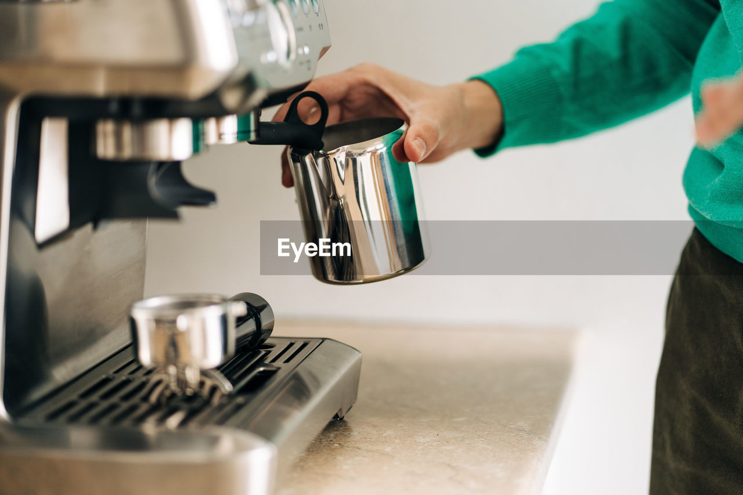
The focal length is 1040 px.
[request] To grasp the stainless steel pitcher, what opening width is needed?
(a) 8.6 cm (b) 18.5 cm
[reply] (a) 8.6 cm
[request] What is the true length of the stainless steel pitcher, not its size in pixels?
(a) 13.4 cm (b) 26.6 cm (c) 52.7 cm (d) 6.8 cm
[reply] (a) 13.4 cm
[request] Camera distance of the stainless steel pitcher?
(a) 115.7 cm (b) 73.7 cm
[reply] (b) 73.7 cm
